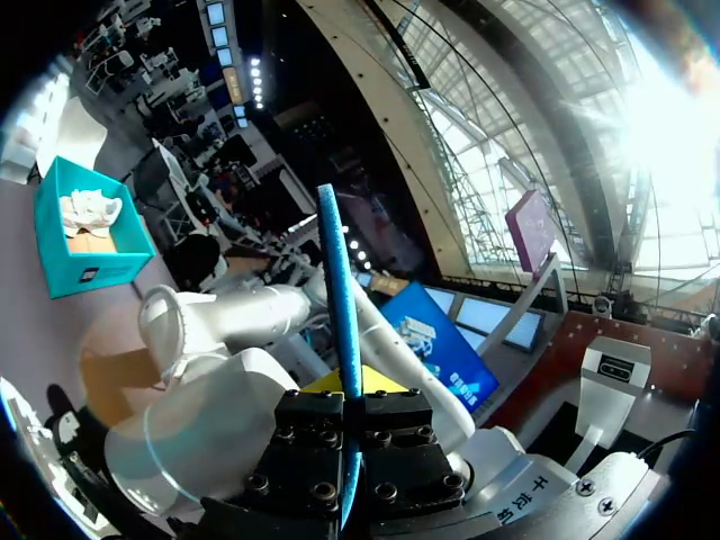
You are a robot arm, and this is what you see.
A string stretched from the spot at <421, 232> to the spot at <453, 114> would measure 2.93 m.
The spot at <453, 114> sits 3.66 m from the camera.
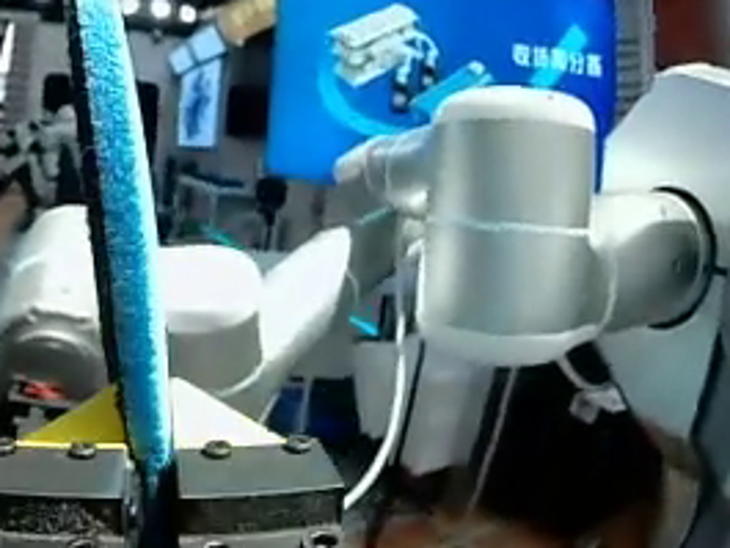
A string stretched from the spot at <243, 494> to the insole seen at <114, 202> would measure 0.05 m.
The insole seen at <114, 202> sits 0.08 m from the camera.
